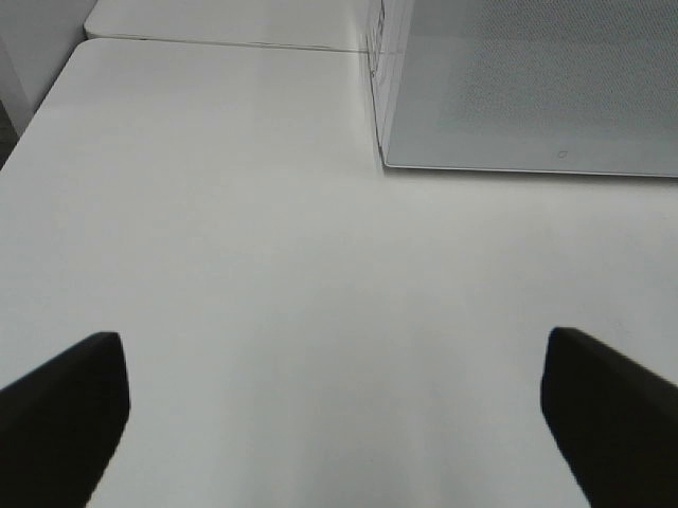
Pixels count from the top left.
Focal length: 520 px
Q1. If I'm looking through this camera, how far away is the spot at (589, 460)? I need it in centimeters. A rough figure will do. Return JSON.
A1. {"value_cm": 10}

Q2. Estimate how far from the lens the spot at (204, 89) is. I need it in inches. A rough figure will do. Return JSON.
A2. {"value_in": 24}

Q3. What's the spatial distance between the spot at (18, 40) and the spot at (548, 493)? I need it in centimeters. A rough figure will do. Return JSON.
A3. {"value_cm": 61}

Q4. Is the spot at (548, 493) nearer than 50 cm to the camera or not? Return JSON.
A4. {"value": true}

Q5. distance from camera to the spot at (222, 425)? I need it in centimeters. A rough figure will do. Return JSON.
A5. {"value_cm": 34}

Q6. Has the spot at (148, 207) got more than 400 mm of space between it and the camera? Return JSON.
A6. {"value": true}

